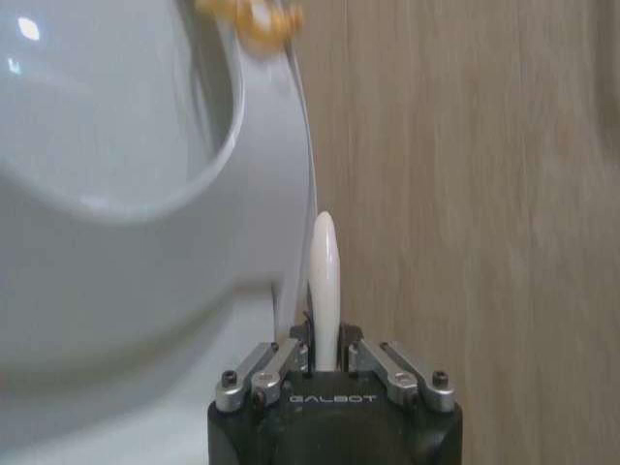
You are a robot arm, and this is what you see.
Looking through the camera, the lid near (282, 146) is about 24.3 cm away.
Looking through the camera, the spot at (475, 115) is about 45.4 cm away.
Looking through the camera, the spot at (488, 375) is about 42.8 cm away.
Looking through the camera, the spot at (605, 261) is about 36.1 cm away.
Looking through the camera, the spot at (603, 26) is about 36.8 cm away.
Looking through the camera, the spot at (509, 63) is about 43.1 cm away.
